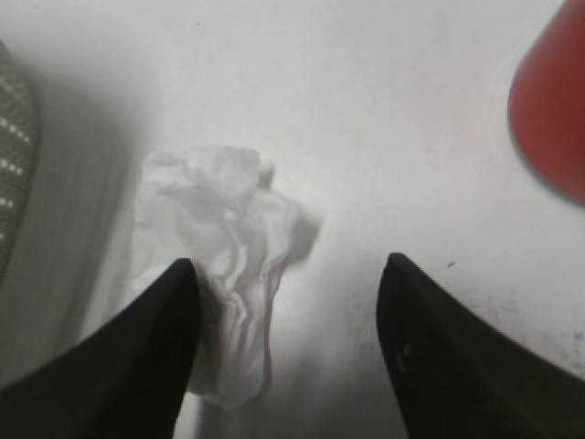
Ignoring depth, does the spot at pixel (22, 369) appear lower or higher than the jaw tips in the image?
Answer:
lower
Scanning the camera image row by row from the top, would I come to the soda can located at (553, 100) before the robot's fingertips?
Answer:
yes
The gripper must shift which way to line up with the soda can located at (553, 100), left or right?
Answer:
right
